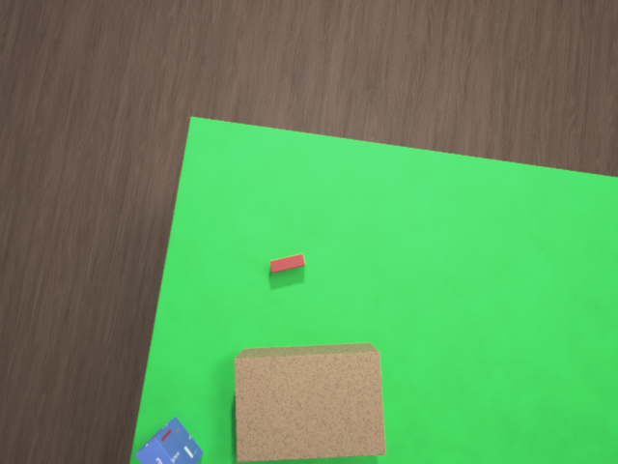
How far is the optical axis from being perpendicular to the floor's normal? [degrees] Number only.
84
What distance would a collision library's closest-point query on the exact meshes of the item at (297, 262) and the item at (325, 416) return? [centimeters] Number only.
11
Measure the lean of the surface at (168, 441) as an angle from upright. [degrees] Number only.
0
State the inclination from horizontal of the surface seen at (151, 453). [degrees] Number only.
0
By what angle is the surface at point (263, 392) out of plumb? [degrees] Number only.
90
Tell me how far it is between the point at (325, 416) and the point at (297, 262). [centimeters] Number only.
22
